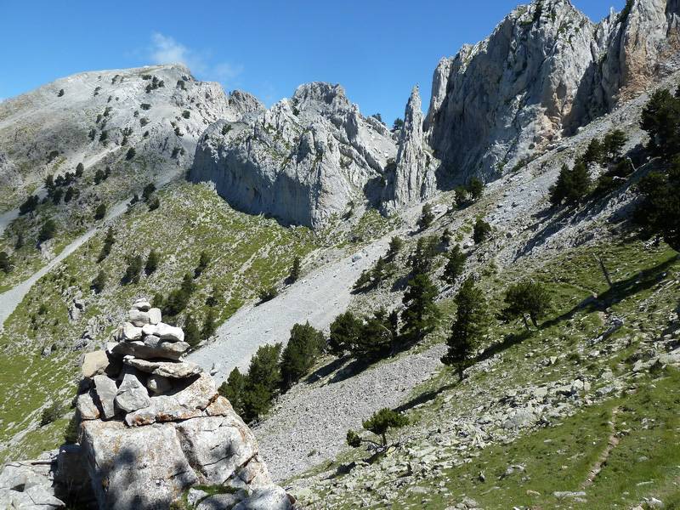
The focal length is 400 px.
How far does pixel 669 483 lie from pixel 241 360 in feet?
217

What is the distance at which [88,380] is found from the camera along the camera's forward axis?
21.0 meters

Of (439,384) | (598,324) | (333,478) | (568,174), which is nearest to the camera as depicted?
(333,478)

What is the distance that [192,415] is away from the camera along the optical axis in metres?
19.5

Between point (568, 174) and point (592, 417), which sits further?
point (568, 174)

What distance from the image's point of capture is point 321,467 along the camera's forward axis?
2969 cm

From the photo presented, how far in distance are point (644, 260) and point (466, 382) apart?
75.9 ft

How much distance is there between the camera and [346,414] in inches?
1592

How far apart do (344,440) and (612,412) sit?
73.6 feet

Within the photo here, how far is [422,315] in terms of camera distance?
5338cm

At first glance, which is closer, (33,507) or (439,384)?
(33,507)

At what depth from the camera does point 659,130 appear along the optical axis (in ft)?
200

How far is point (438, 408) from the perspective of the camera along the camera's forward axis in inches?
1254

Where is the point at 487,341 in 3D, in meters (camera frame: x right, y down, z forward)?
(15.65, 9.16, 42.31)

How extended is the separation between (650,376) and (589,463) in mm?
7637

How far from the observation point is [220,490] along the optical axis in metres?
17.5

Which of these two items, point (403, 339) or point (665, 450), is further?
point (403, 339)

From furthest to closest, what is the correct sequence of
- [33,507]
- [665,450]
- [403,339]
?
[403,339], [33,507], [665,450]

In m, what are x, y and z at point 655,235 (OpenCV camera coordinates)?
(33.89, -2.05, 42.78)

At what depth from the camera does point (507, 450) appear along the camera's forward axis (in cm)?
1939

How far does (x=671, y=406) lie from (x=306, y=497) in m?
18.1

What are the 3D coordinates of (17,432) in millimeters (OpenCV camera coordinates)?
(-54921, 30174, 67875)

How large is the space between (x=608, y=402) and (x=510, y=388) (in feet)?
29.8
